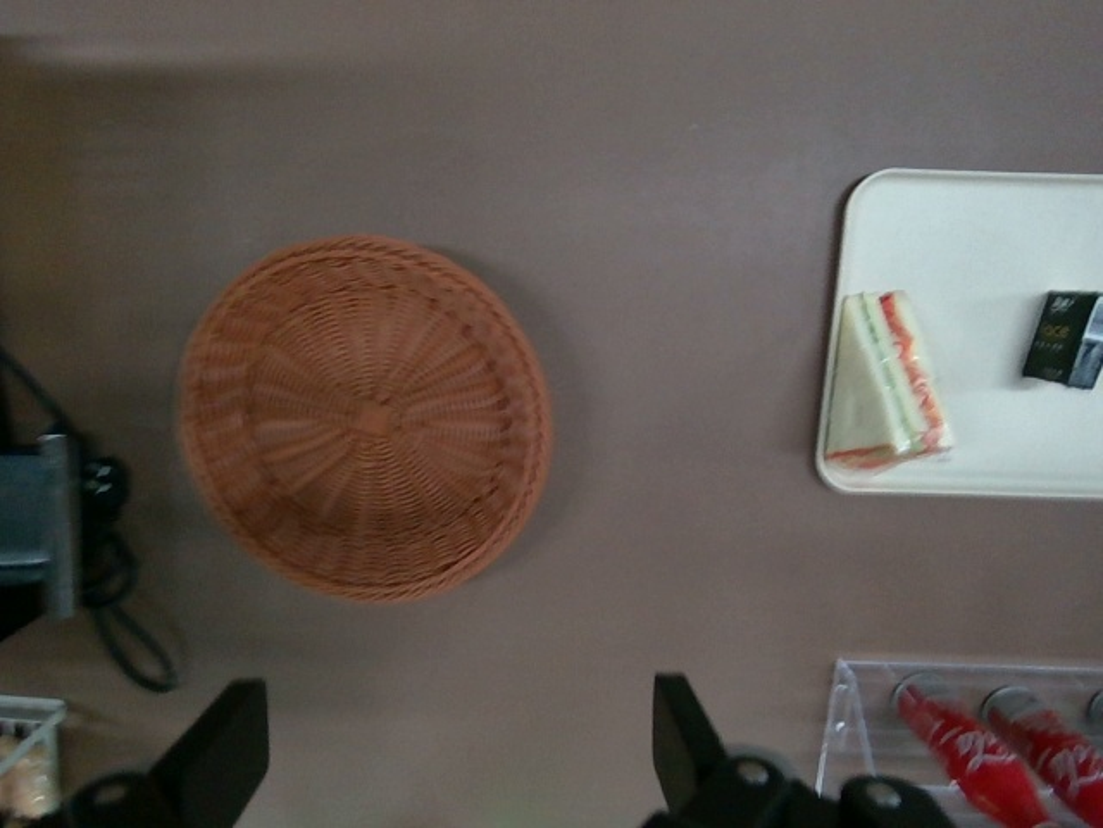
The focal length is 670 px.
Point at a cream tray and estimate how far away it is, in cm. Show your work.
Pixel: (981, 223)
Endpoints: (958, 496), (966, 172)
Apparent span = sqrt((966 - 958)^2 + (496 - 172)^2) = 324 px
Physical span ≈ 26.9 cm
Distance from the camera = focal length * physical span / apparent span = 670 * 26.9 / 324 = 55.6 cm
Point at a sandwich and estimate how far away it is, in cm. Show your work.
Pixel: (890, 382)
Endpoints: (888, 292), (888, 464)
Apparent span = 464 - 292 = 172 px
Physical span ≈ 14.3 cm
Distance from the camera = focal length * physical span / apparent span = 670 * 14.3 / 172 = 55.7 cm
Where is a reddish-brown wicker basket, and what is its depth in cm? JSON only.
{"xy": [366, 418], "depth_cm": 56.1}
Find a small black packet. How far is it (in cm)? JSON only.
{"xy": [1064, 335], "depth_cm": 51.2}
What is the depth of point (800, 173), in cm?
52.7
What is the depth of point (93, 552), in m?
0.58
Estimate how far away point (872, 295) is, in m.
0.55
